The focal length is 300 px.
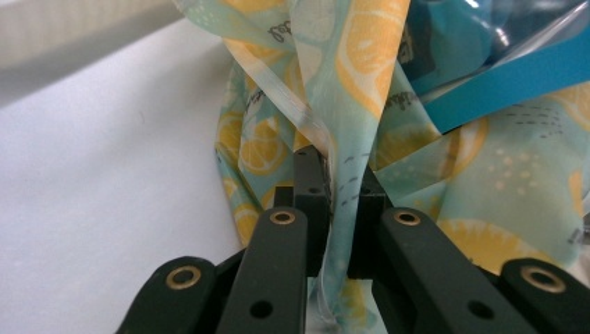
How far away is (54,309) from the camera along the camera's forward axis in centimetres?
10.7

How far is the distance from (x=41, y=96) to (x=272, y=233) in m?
0.124

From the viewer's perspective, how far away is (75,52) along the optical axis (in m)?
0.138

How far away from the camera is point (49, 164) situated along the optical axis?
120 mm

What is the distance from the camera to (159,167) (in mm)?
142

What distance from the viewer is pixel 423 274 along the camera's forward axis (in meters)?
0.055

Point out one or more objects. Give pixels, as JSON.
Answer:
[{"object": "blue packet", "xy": [501, 77]}, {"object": "lemon cloth", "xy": [327, 84]}]

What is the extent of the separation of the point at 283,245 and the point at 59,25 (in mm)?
133

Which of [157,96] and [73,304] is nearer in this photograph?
[73,304]

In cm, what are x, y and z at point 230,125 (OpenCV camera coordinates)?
(-3.4, -2.2, 16.1)

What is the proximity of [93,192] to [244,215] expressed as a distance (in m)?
0.064

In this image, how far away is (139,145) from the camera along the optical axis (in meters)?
0.140

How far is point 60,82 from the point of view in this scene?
131mm

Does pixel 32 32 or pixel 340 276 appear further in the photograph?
pixel 32 32

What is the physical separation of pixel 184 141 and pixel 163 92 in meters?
0.028

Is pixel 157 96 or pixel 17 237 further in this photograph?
pixel 157 96

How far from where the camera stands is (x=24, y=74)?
0.408 ft

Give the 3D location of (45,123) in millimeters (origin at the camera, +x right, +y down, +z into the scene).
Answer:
(-103, -18, 123)
